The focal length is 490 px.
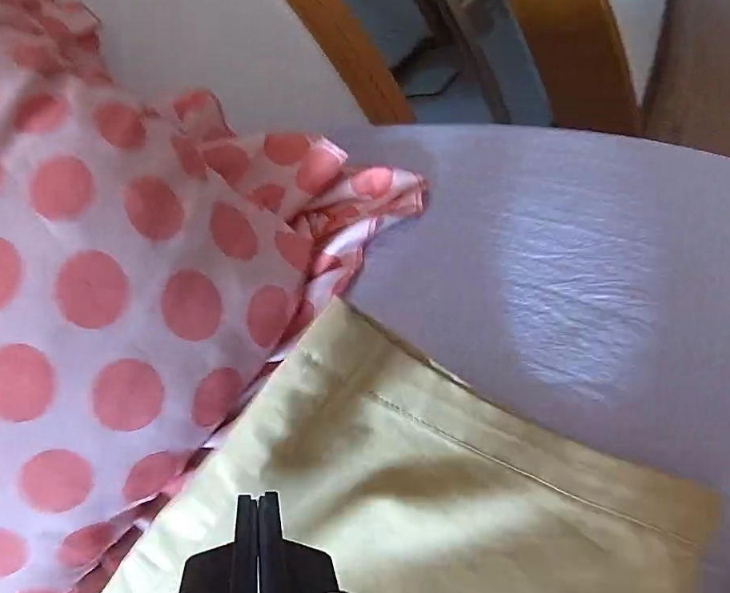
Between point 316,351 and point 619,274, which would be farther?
point 316,351

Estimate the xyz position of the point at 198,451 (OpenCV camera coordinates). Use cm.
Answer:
(-7.0, 6.5, 19.3)

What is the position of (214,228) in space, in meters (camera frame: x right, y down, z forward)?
(-0.064, -0.031, 0.207)

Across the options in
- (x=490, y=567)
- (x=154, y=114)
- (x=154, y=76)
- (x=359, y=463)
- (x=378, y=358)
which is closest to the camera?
(x=490, y=567)

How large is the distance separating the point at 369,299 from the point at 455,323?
1.81 inches

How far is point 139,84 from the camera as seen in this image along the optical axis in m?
0.334

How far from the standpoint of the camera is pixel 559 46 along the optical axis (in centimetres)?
114.7

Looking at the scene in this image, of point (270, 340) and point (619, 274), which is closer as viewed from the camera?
point (619, 274)

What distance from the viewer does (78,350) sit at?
15.6 cm

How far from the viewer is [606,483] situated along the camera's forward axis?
0.119m

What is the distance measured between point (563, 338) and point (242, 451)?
0.127m

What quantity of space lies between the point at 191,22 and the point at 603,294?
14.63 inches

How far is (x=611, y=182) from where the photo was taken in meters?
0.200

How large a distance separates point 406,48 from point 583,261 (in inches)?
92.23

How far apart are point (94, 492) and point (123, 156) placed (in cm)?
13.9

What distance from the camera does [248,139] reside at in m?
0.275

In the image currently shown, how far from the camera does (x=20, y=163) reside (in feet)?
0.501

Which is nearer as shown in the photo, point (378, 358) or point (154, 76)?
point (378, 358)

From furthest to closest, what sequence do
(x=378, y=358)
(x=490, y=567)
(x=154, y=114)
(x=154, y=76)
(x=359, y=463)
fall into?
(x=154, y=76)
(x=154, y=114)
(x=378, y=358)
(x=359, y=463)
(x=490, y=567)

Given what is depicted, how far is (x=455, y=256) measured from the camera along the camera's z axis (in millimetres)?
212

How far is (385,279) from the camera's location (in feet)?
0.726

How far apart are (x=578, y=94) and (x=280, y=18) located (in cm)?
111.3

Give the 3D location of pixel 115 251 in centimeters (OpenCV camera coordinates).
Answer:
(-9.2, -2.0, 16.8)
